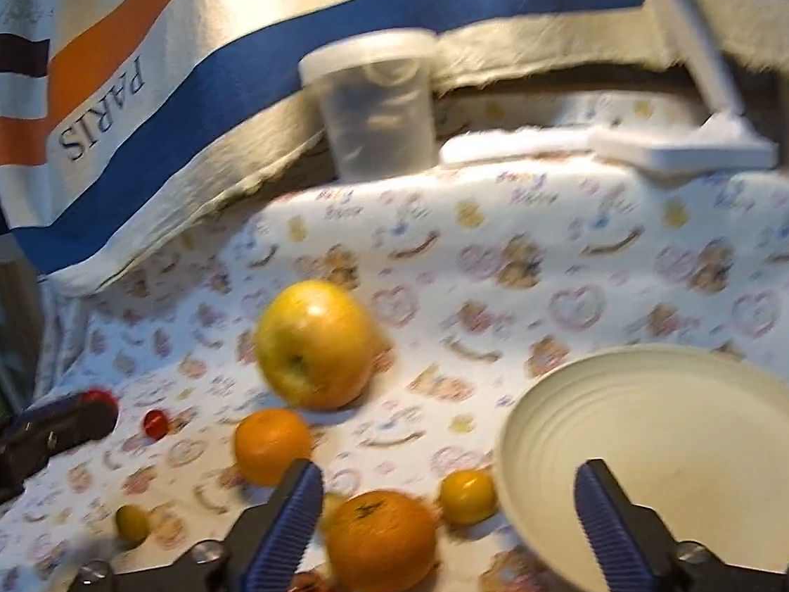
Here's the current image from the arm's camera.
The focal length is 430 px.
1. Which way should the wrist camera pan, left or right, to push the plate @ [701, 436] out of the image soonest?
Left
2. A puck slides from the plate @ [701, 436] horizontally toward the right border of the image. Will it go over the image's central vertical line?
No
